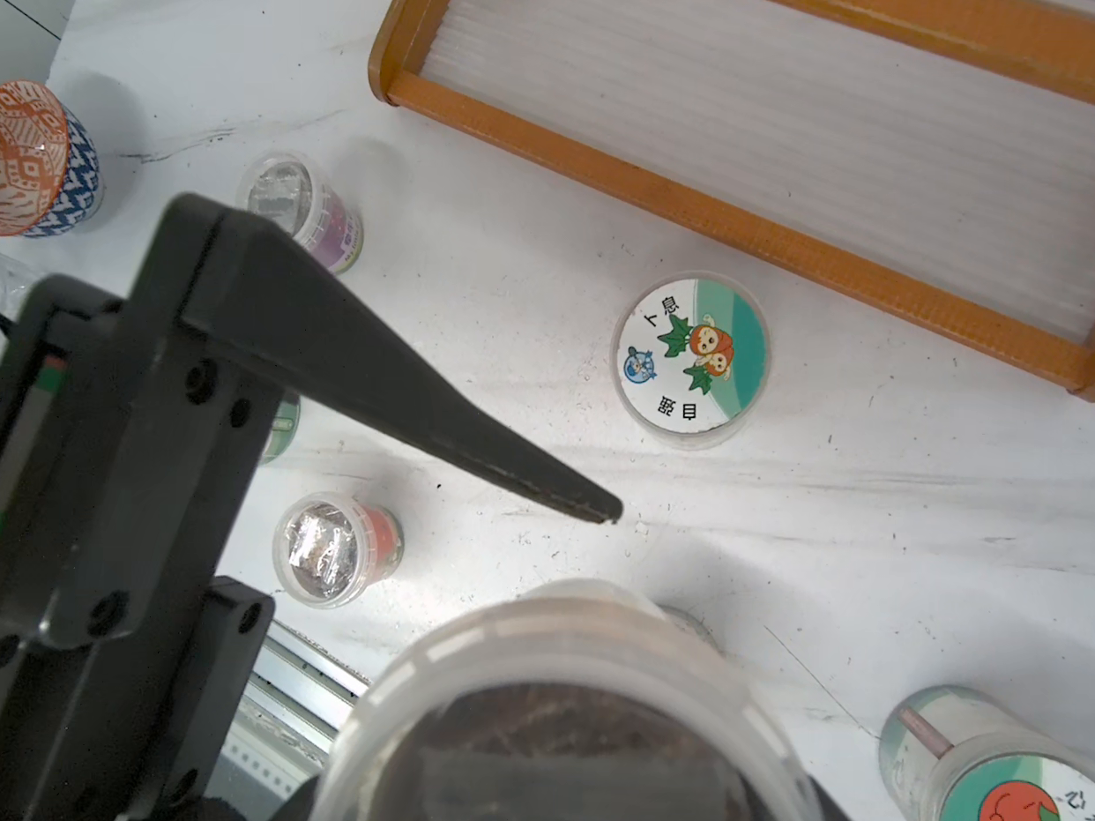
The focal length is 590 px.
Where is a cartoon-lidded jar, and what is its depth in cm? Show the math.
Position in the image: (688, 358)
Endpoints: (692, 277), (692, 436)
Size in pixels = 436 − 277 = 159 px
Actual size ≈ 7.7 cm
Distance from the camera = focal length × actual size / size in pixels = 590 × 7.7 / 159 = 28.6 cm
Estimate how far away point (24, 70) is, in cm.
55.8
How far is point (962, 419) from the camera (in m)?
0.352
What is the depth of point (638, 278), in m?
0.400
